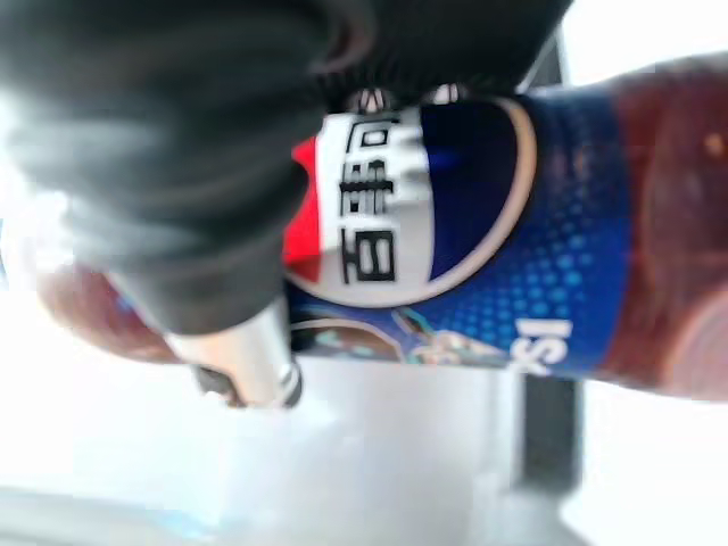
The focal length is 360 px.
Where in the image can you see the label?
(478, 261)

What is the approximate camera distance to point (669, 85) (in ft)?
0.205

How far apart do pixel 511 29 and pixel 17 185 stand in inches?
4.34

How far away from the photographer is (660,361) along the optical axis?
0.229ft

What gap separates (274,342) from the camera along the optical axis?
7.7 cm

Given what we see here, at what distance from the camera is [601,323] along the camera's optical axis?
71 mm

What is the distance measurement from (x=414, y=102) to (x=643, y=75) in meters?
0.044

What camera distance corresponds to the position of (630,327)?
0.227ft

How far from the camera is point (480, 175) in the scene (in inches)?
2.80

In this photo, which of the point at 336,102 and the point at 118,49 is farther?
the point at 336,102

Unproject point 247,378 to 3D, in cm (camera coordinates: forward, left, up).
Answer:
(7.9, 2.2, -1.9)

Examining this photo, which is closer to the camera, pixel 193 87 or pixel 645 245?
pixel 193 87

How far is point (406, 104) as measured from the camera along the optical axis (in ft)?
0.279

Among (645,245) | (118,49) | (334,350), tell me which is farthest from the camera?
(334,350)

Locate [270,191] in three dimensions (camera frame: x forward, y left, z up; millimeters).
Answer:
(58, 12, 16)

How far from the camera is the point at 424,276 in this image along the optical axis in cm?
7.6

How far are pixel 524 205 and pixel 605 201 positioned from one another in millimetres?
13

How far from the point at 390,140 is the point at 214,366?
2.41 inches
